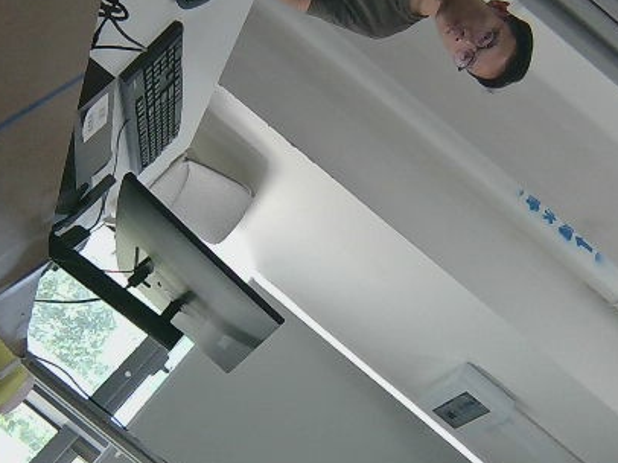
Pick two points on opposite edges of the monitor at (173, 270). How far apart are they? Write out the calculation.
Actual size ≈ 31.4 cm
Edges: (116, 215), (255, 348)
Apparent size = √((255 - 116)² + (348 - 215)²) = 192 px
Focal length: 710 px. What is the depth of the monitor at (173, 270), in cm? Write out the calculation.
Distance = focal length × actual size / apparent size = 710 × 31.4 / 192 = 116.1 cm
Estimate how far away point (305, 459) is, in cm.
274.0
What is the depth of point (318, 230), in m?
2.60
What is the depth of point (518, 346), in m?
2.45
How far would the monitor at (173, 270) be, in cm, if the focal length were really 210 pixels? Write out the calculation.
Distance = focal length × actual size / apparent size = 210 × 31.4 / 192 = 34.3 cm
